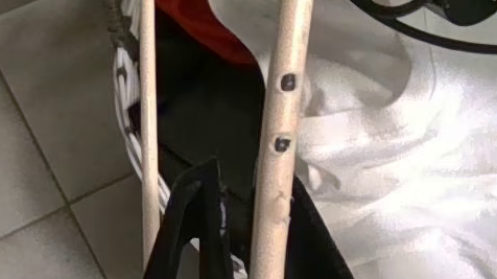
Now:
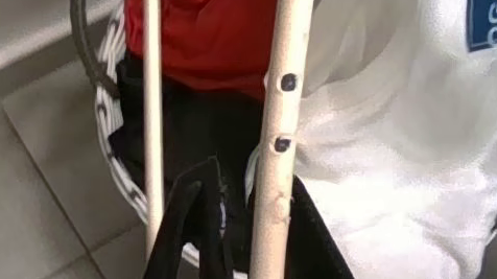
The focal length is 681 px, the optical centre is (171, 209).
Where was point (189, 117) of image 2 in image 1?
[220, 91]
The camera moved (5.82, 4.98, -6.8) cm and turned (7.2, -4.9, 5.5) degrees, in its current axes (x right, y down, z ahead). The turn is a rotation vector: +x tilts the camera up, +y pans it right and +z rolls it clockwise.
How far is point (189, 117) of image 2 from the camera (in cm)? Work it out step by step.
In image 1: (220, 91)
Lens distortion: small
Corrected for the turn = (220, 91) rotated by (-7.2, 4.9, -5.5) degrees = (270, 170)
Disparity in x = 270 - 189 = 81 px
Pixels from centre = 270 - 171 = 99 px
Depth = (focal length · move right - pixels from centre · move ahead) / disparity = (681 · 5.82 - 99 · (-6.8)) / 81 = (3963.42 - (-673.2)) / 81 = 4636.62 / 81 = 57.2 cm
